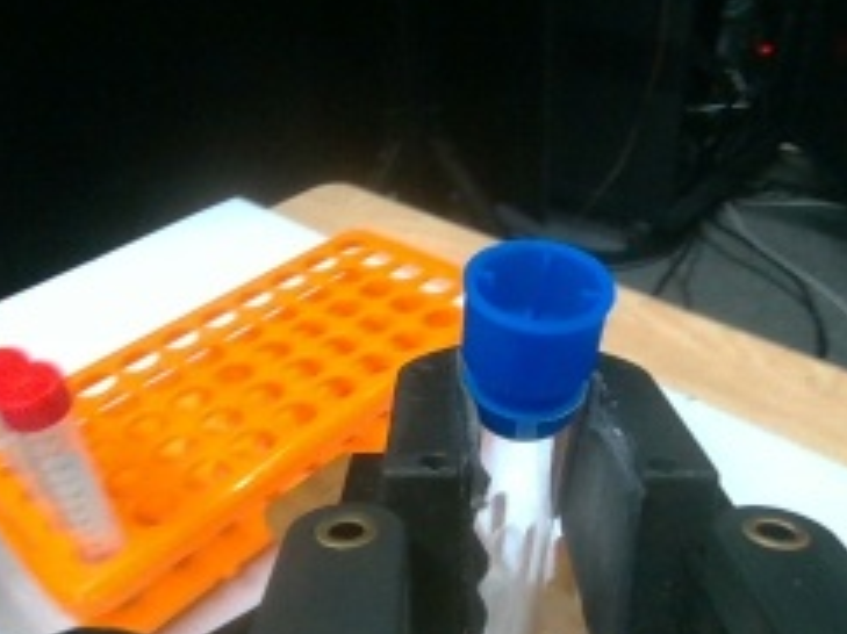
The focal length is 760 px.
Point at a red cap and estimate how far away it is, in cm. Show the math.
Pixel: (33, 402)
Endpoints: (9, 427), (61, 375)
Size in pixels = sqrt((61 - 9)**2 + (427 - 375)**2) = 74 px
Actual size ~ 2.0 cm
Depth = focal length * actual size / size in pixels = 760 * 2.0 / 74 = 20.5 cm
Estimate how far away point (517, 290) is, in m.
0.072
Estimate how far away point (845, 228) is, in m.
1.754
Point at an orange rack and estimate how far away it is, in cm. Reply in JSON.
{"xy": [245, 395], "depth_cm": 33.3}
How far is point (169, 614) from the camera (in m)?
0.280
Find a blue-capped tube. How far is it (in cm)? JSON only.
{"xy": [538, 287], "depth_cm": 7.2}
